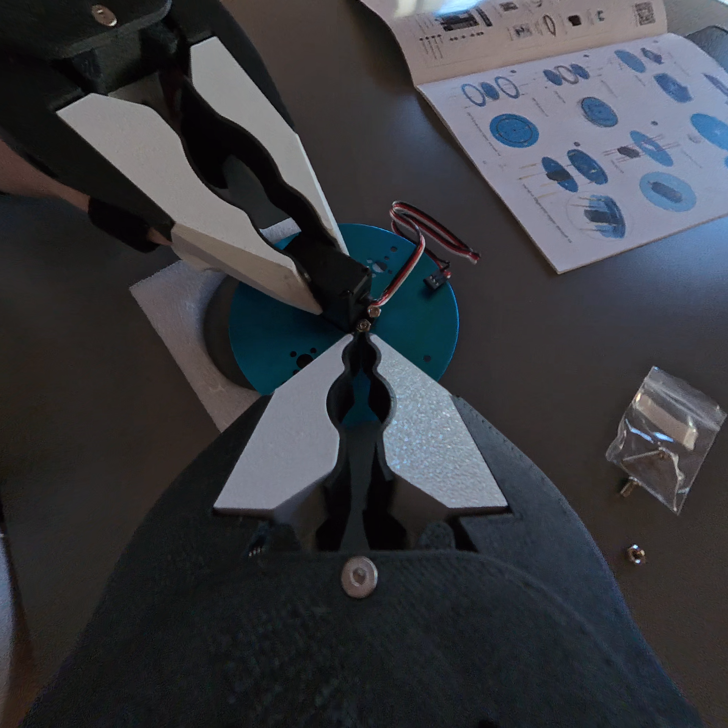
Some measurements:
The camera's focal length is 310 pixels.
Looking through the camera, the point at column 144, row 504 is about 13.7 cm away.
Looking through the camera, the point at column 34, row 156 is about 9.1 cm away.
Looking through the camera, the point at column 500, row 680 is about 4.0 cm away.
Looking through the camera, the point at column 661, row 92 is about 27.0 cm away.
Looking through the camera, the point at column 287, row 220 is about 19.2 cm away.
